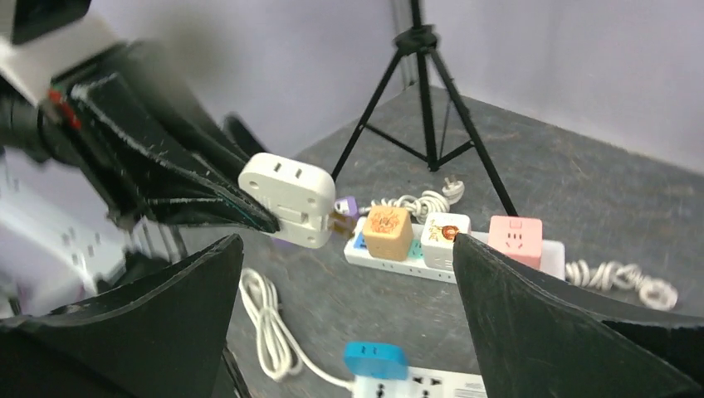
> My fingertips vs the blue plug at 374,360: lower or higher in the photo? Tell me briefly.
The fingertips are higher in the photo.
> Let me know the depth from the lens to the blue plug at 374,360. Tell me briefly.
Around 366 mm.
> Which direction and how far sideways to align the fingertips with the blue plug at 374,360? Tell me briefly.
Approximately 26 mm to the right.
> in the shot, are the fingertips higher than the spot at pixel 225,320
Yes.
